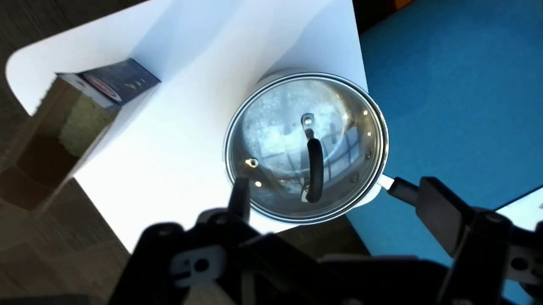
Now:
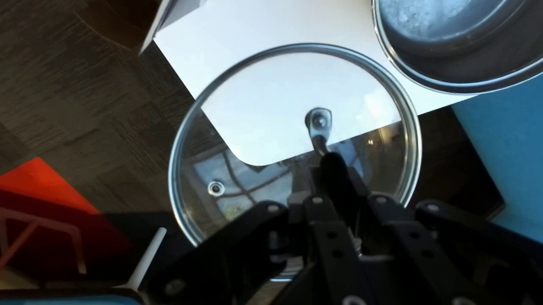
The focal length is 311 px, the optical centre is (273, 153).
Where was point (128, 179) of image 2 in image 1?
[30, 260]
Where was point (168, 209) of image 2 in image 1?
[74, 291]
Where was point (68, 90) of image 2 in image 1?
out of view
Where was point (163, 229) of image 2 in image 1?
out of view
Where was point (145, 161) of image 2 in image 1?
[53, 239]
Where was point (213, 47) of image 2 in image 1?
[118, 171]
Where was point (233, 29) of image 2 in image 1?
[136, 159]
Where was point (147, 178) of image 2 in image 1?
[53, 257]
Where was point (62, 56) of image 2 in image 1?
out of view
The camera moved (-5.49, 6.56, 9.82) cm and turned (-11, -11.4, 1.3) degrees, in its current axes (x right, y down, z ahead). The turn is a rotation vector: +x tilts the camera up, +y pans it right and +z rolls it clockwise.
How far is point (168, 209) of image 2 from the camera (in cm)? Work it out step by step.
Match in image 1: (74, 291)
Lens distortion: small
With the camera's turn undone = (74, 291) rotated by (11, 11.4, -1.3) degrees = (163, 218)
Shift in y = 218 - 209 = 9 px, too small to triangulate
Depth ~ 139.9 cm
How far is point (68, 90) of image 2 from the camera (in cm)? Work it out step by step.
Match in image 1: out of view, so can't triangulate
Depth ~ 108.8 cm
